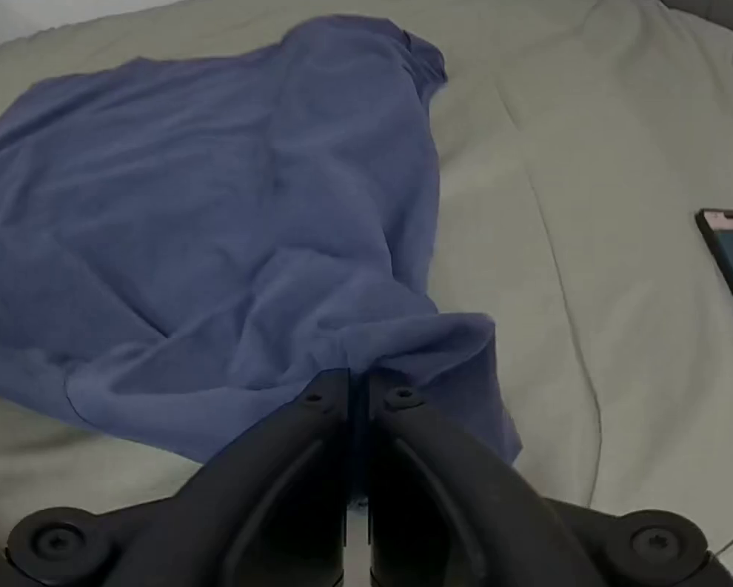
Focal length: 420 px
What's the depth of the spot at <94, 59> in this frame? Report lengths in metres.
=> 0.546
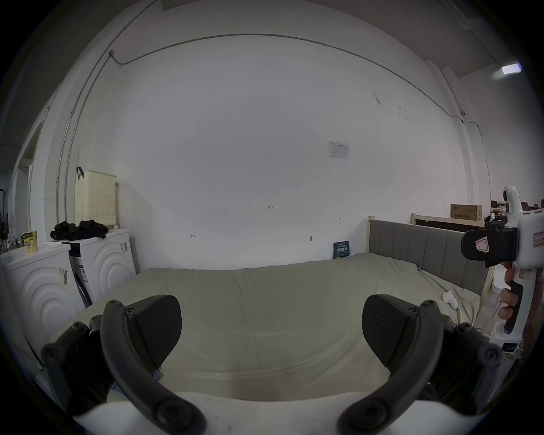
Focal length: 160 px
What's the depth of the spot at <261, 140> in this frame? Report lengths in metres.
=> 1.226
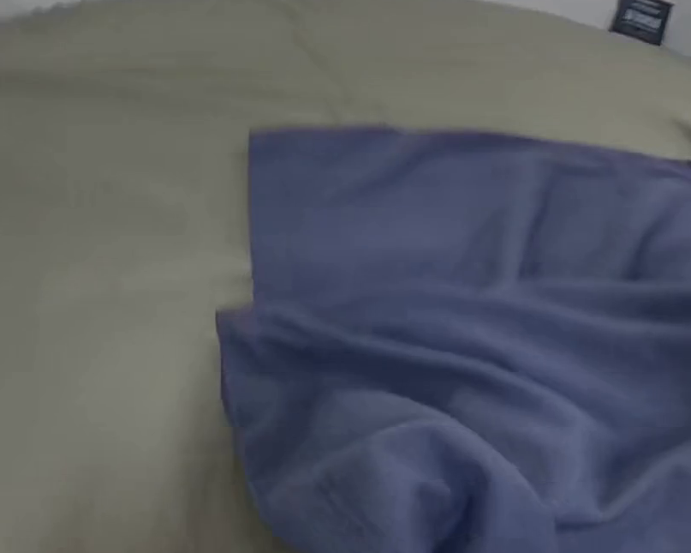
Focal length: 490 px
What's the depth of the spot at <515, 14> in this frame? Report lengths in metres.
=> 0.858
